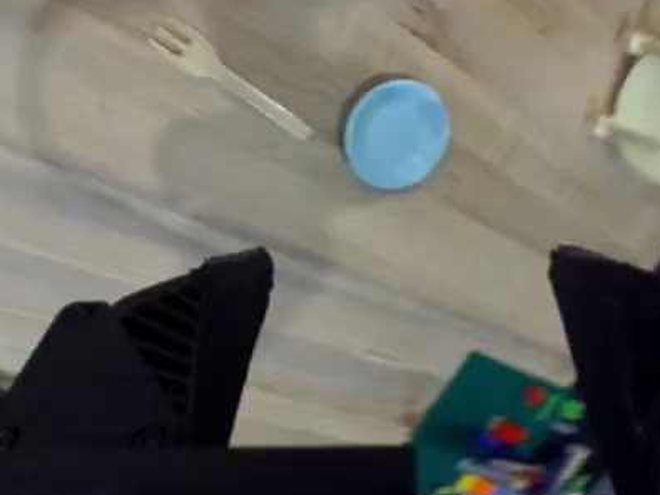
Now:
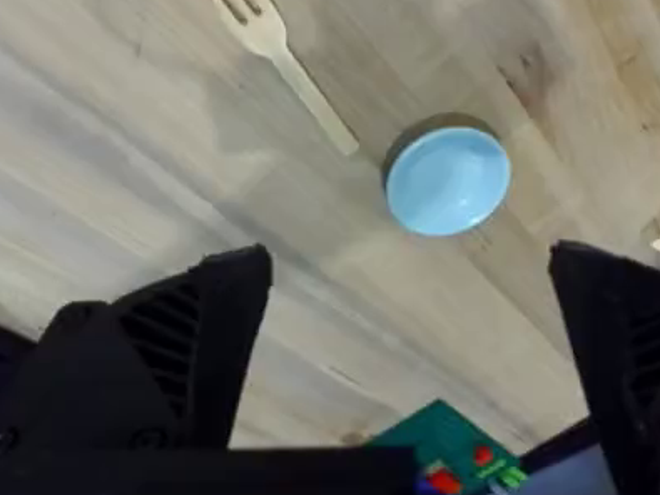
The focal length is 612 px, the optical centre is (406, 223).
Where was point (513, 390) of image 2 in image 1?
[539, 318]
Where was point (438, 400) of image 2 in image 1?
[474, 353]
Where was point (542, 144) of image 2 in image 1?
[462, 76]
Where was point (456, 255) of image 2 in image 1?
[432, 201]
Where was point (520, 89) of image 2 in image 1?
[425, 35]
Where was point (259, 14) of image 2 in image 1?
[189, 42]
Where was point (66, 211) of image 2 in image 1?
[88, 272]
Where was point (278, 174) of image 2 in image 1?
[253, 178]
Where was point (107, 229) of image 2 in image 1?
[128, 278]
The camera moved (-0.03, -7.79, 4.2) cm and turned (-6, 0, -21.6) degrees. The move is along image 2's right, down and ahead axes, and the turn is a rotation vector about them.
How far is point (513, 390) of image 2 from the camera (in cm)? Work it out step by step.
In image 1: (539, 318)
Lens distortion: small
Without the rotation = (539, 318) rotated by (6, 0, 21.6) degrees = (505, 296)
Disparity in y = 296 − 390 = -94 px
Pixels from centre = 296 − 223 = 73 px
Depth = (focal length × move down − pixels from centre × move ahead) / disparity = (612 × (-7.79) − 73 × 4.2) / (-94) = (-4767.48 − 306.6) / (-94) = -5074.08 / (-94) = 54.0 cm
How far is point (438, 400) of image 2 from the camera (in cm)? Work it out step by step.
In image 1: (474, 353)
Lens distortion: small
Without the rotation = (474, 353) rotated by (6, 0, 21.6) degrees = (433, 304)
Disparity in y = 304 − 400 = -96 px
Pixels from centre = 304 − 223 = 81 px
Depth = (focal length × move down − pixels from centre × move ahead) / disparity = (612 × (-7.79) − 81 × 4.2) / (-96) = (-4767.48 − 340.2) / (-96) = -5107.68 / (-96) = 53.2 cm
